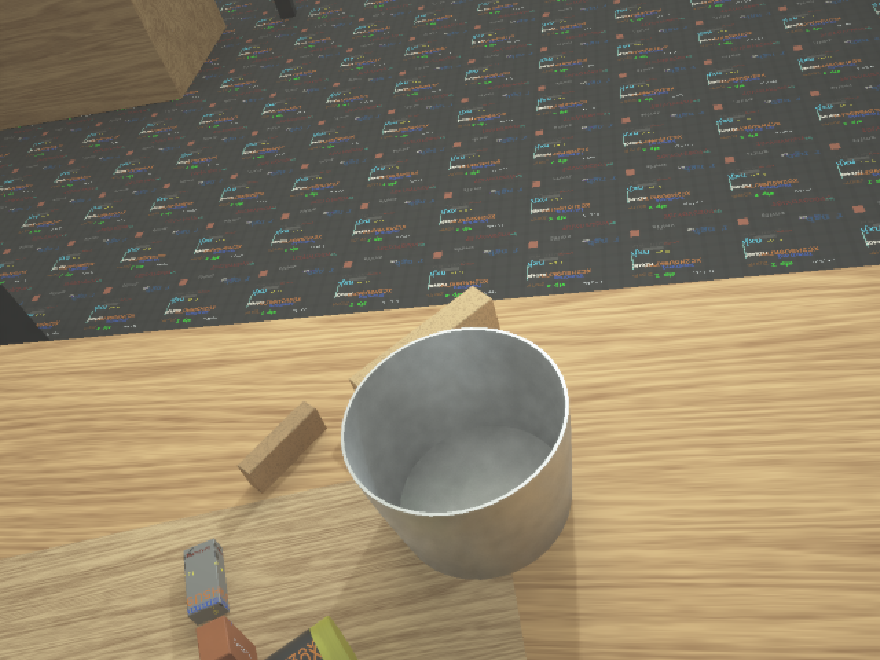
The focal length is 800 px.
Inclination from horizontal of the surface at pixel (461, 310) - 1 degree
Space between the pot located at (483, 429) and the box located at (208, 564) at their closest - 15 cm
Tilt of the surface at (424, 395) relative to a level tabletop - 84 degrees
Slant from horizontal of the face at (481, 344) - 86 degrees
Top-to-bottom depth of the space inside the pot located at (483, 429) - 11 cm
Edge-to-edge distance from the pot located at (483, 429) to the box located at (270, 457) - 10 cm
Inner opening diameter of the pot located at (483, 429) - 17 cm
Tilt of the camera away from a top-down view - 46 degrees
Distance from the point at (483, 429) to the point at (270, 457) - 20 cm
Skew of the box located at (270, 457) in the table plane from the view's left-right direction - 49 degrees
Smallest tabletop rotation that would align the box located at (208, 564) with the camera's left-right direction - 73 degrees
